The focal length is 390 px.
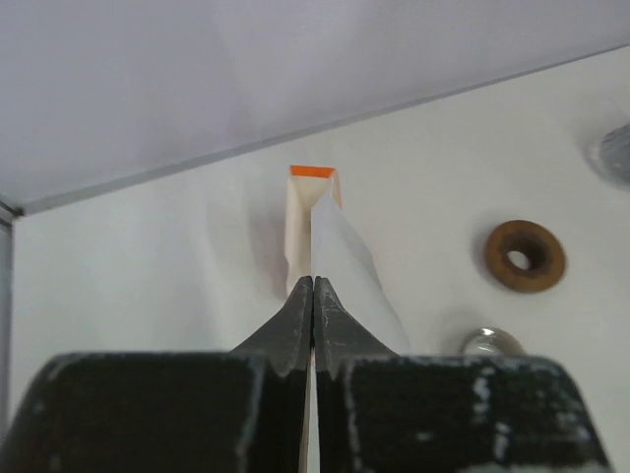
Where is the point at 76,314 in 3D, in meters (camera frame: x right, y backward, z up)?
(-0.315, -0.496, -0.098)

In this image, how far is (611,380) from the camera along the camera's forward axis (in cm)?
44.5

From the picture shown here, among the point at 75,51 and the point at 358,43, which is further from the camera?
the point at 358,43

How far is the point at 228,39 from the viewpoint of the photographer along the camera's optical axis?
457 mm

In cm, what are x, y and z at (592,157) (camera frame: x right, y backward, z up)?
(42.0, -58.4, 12.6)

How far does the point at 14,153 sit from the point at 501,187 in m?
0.675

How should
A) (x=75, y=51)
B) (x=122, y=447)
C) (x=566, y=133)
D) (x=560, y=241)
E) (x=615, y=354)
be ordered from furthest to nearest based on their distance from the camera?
(x=566, y=133) → (x=560, y=241) → (x=615, y=354) → (x=75, y=51) → (x=122, y=447)

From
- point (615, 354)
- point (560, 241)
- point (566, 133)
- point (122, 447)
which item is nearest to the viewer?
point (122, 447)

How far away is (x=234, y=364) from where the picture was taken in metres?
0.034

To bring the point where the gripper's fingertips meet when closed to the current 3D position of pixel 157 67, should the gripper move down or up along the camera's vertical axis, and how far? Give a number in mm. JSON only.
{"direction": "up", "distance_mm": 224}

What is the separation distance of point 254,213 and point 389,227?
193 millimetres

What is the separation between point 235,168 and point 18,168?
0.965 feet

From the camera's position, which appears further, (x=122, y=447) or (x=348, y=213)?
(x=348, y=213)

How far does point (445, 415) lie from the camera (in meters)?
0.031

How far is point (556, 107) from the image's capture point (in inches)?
24.81

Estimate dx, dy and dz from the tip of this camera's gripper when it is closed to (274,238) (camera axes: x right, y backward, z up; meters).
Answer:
(-0.060, -0.388, 0.019)

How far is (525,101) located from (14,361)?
835mm

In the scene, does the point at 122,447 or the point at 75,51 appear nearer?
the point at 122,447

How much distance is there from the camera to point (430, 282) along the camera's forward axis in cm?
50.4

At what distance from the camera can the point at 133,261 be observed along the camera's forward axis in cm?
52.7

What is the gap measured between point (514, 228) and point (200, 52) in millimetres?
456

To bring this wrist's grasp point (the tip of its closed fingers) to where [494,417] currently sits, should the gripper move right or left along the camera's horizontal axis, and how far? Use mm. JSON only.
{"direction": "right", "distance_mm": 16}

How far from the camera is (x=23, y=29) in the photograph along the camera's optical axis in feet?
1.254

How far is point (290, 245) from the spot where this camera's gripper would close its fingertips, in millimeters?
294

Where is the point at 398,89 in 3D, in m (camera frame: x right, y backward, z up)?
(0.128, -0.614, 0.241)

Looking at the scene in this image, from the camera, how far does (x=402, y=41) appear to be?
0.536m

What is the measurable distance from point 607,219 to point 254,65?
53.0 centimetres
